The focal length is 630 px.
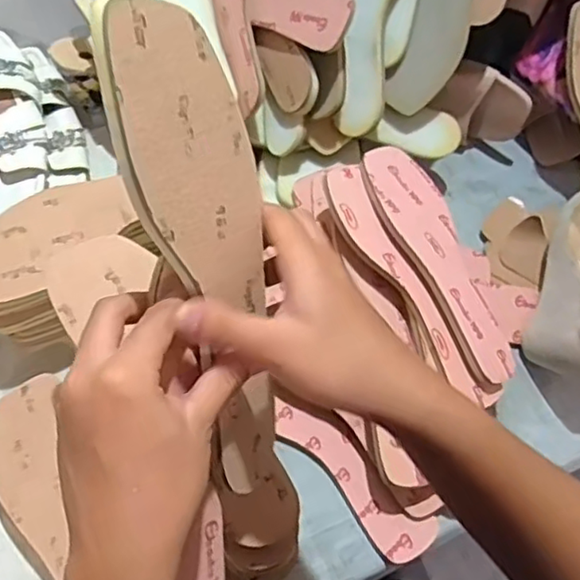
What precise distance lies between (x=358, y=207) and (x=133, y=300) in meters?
0.31

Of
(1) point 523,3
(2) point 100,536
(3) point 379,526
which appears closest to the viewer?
(2) point 100,536

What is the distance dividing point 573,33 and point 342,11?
0.24 metres

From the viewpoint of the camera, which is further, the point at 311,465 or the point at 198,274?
the point at 311,465

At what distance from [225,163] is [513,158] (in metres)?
0.56

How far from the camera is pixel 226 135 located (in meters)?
0.31

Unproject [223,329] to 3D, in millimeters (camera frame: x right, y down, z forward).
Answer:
(-30, 18, 281)

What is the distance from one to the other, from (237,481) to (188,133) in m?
0.18

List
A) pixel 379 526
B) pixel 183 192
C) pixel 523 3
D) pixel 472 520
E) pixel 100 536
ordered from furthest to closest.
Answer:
pixel 523 3
pixel 379 526
pixel 472 520
pixel 183 192
pixel 100 536

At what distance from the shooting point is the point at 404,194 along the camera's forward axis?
1.904ft

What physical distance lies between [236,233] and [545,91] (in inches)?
20.84

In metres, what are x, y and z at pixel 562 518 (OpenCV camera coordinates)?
(0.128, 0.108, 0.304)

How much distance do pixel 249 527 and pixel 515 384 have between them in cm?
34.3

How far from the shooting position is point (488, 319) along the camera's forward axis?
0.56 m

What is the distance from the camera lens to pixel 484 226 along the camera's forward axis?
70.4 cm

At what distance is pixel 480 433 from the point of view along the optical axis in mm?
293

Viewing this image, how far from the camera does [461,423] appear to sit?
11.37 inches

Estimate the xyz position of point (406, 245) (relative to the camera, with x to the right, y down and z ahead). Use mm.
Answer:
(99, -37, 548)

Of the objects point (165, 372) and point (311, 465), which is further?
point (311, 465)

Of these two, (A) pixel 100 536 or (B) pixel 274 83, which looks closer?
(A) pixel 100 536

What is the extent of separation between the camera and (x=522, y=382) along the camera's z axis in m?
0.62

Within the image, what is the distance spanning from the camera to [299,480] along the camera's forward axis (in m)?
0.56

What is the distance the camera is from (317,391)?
28.3 cm
